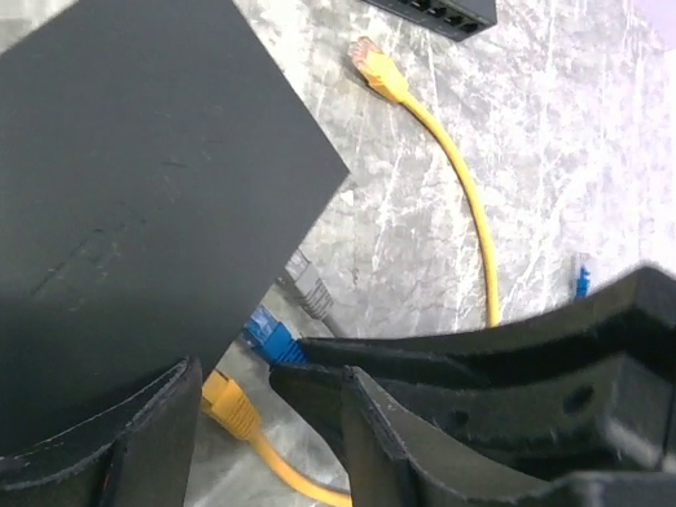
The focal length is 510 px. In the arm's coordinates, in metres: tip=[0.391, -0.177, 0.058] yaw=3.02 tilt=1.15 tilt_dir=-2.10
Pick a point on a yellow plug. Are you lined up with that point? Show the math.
Yellow plug: pixel (373, 64)
Going straight down, the gripper lands at: (219, 374)
Offset right in the image ≈ 0.084 m
Offset up in the image ≈ 0.147 m
Image right, in the arm's axes = (cos(yaw), sin(yaw)) = (cos(3.02), sin(3.02)) = (-0.993, 0.121)
Image up, in the arm's axes = (-sin(yaw), cos(yaw)) = (-0.121, -0.993)
Move = offset right × image right + offset up × image up = 0.084 × (-0.993, 0.121) + 0.147 × (-0.121, -0.993) = (-0.101, -0.136) m
New position = tip + move = (0.391, -0.177) + (-0.101, -0.136) = (0.290, -0.313) m
Distance to move = √((-0.101)² + (-0.136)²) = 0.169 m
Lined up (within 0.02 m)? 0.169 ≥ 0.02, so no
